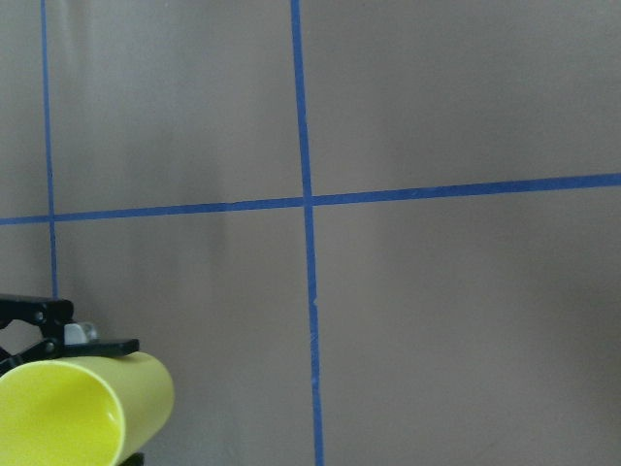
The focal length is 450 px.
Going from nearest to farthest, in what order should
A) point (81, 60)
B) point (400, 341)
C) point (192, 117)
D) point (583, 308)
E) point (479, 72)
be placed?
1. point (583, 308)
2. point (479, 72)
3. point (400, 341)
4. point (192, 117)
5. point (81, 60)

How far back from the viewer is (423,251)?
0.414m

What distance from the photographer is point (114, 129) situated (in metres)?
0.573

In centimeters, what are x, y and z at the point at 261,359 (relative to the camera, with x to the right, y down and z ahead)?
(-5.4, 14.1, 49.1)

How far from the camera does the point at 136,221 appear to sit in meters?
0.561

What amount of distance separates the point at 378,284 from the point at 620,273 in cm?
19.6

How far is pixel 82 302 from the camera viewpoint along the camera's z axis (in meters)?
0.605

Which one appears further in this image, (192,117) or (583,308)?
(192,117)

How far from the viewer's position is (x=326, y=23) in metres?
0.448

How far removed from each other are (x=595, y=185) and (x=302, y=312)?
288mm

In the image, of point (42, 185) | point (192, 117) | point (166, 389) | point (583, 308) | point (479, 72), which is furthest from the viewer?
point (42, 185)

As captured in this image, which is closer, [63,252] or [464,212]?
[464,212]

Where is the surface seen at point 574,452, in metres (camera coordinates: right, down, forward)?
(0.218, 0.183, 0.367)

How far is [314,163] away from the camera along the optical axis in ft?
1.502

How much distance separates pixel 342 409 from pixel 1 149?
2.052 ft

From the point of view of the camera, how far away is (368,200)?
1.428 feet

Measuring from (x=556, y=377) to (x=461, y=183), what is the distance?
18.0 cm

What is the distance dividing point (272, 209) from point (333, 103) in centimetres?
12.6

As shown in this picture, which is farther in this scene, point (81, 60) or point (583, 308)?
point (81, 60)

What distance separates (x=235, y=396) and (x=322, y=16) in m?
0.419

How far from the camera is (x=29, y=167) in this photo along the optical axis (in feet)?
2.122

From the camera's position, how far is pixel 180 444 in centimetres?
54.2

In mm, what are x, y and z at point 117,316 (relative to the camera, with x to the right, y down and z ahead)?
(-250, 111, 580)
